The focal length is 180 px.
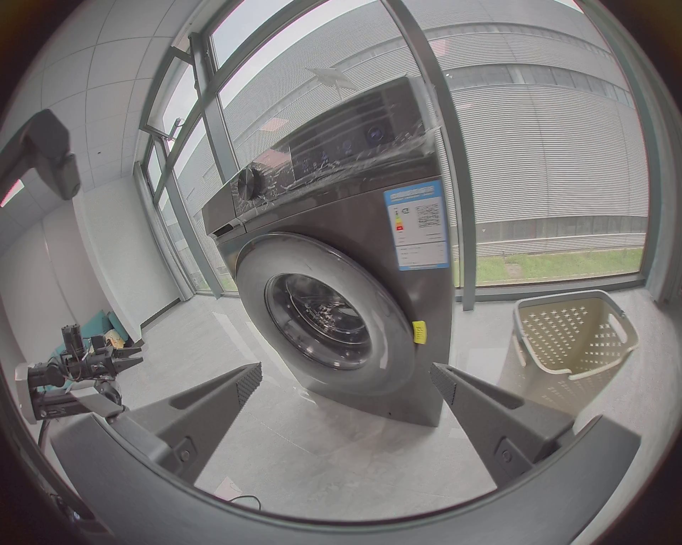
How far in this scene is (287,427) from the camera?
0.60 meters

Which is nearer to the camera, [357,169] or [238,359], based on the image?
[357,169]

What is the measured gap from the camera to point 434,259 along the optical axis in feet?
0.74

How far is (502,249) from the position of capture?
2.478 ft

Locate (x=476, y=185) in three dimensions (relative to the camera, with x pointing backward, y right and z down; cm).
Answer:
(-67.4, 61.2, -39.3)

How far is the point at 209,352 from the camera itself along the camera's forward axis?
1.22 metres

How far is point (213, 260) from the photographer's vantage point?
2210mm

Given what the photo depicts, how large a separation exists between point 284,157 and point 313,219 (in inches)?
4.27

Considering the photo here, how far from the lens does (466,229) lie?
707mm

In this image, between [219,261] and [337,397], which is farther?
[219,261]

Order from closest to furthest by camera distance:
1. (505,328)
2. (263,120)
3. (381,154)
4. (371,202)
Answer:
(381,154), (371,202), (505,328), (263,120)

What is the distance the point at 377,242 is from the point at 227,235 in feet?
1.27

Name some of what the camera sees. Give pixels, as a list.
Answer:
- cream perforated laundry basket (568, 348)

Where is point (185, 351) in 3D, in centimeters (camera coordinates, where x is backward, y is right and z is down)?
(-132.5, -147.2, 74.7)

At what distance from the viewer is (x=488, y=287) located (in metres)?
0.90

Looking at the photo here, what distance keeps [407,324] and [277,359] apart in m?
0.95

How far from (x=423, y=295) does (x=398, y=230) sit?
10.6 centimetres

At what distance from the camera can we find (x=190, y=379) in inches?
38.11
